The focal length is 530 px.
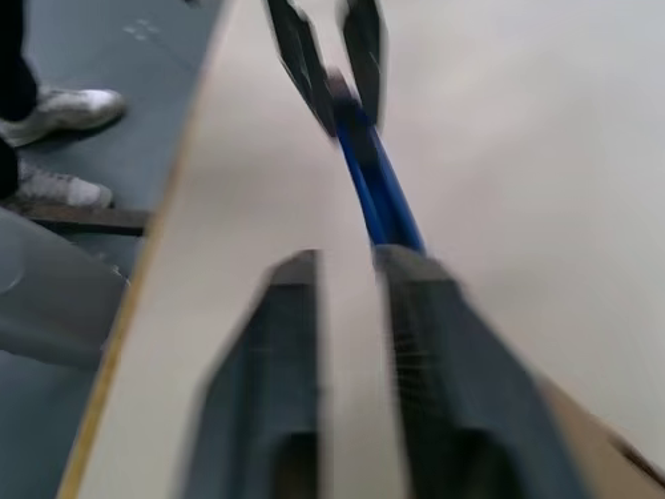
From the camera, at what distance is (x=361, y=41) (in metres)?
0.184

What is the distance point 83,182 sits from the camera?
955 mm

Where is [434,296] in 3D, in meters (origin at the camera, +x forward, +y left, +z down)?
(0.075, -0.014, 0.006)

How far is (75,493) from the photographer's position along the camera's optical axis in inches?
7.51

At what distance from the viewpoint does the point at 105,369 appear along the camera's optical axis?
0.215 meters

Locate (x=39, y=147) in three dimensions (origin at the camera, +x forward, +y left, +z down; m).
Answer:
(1.027, 0.586, -0.205)

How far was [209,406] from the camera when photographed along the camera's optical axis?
0.064 metres

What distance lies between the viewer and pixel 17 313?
1.170 feet

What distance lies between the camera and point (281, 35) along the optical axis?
0.609ft

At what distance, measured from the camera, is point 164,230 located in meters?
0.247

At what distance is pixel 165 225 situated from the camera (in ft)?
0.813

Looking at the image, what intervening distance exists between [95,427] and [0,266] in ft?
0.650

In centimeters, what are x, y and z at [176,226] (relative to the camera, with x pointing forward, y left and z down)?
(24.7, 7.4, -1.1)
